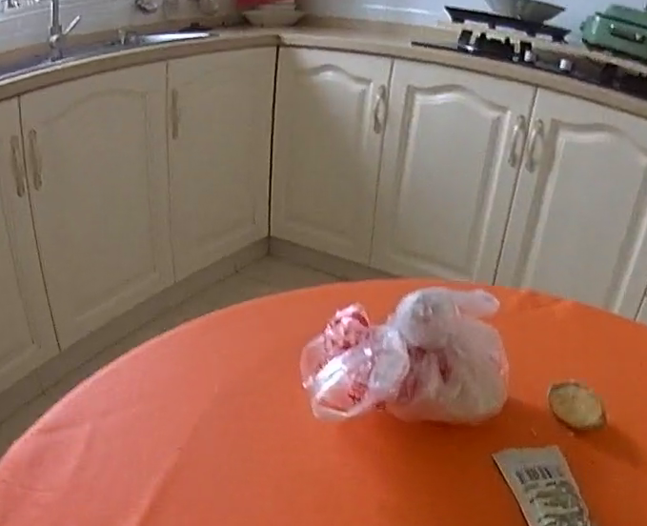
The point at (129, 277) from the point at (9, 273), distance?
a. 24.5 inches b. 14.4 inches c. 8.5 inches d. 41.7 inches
b. 14.4 inches
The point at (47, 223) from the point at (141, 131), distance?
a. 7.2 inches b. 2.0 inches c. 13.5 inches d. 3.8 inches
c. 13.5 inches
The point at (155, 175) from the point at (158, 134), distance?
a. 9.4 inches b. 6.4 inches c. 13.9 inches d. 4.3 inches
d. 4.3 inches
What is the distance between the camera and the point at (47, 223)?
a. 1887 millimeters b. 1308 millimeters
b. 1308 millimeters
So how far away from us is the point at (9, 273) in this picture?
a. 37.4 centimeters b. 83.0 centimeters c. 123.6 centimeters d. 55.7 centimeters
c. 123.6 centimeters
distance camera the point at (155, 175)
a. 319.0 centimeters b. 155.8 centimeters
b. 155.8 centimeters
